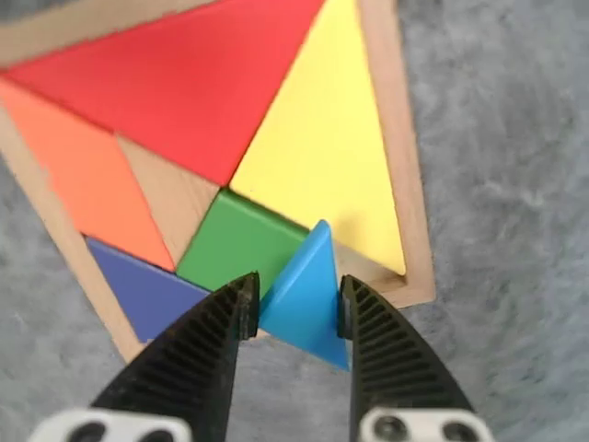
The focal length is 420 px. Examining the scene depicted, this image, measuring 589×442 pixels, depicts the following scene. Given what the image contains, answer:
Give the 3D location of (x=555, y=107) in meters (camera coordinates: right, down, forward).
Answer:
(0.089, -0.037, 0.141)

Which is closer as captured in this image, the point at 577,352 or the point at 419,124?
the point at 419,124

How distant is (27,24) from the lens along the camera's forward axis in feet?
0.370

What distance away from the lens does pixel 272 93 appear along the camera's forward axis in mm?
123

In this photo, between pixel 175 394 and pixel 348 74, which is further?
pixel 348 74

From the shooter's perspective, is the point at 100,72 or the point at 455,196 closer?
the point at 100,72

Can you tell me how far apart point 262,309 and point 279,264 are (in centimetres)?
3.4

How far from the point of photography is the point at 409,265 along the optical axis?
0.163 m

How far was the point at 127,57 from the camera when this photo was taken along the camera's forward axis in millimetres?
116

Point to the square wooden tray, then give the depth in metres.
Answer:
(407, 193), 0.145 metres

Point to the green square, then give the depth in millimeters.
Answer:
(235, 250), 147 millimeters

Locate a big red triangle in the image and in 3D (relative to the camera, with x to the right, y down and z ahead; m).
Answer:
[185,83], at (-0.030, -0.038, 0.120)

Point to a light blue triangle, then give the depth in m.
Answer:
[304, 298], 0.117 m

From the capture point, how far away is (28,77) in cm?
11.7

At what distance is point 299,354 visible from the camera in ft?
0.593

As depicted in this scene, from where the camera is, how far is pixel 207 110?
0.124 m

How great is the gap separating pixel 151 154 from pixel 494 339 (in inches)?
6.36

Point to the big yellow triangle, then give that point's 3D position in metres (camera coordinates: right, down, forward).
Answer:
(331, 148), at (0.013, -0.022, 0.134)

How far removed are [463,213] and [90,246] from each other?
0.441ft

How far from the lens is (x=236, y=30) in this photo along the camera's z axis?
0.115m

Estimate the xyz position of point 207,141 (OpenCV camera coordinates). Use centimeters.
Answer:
(-2.5, -2.3, 12.8)

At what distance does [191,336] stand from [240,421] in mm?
121
